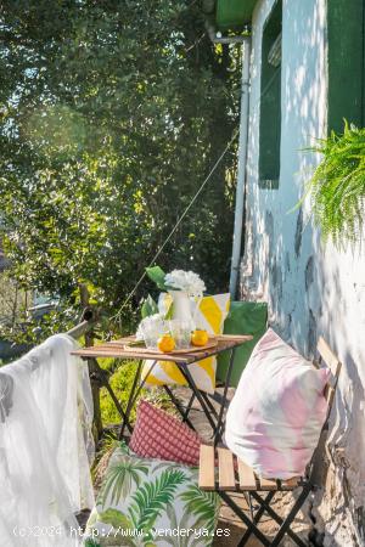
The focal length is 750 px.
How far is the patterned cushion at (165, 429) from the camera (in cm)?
338.9
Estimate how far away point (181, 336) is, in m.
3.811
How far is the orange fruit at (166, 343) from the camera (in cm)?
368.9
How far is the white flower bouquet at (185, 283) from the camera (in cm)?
390.0
